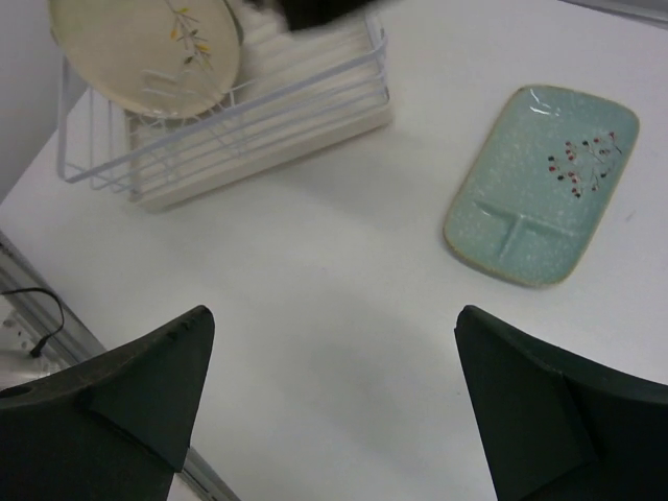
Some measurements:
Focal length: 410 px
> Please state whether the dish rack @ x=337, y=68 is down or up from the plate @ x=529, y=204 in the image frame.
Up.
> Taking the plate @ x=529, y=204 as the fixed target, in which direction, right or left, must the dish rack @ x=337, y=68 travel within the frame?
Right.
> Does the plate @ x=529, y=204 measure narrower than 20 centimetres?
Yes.
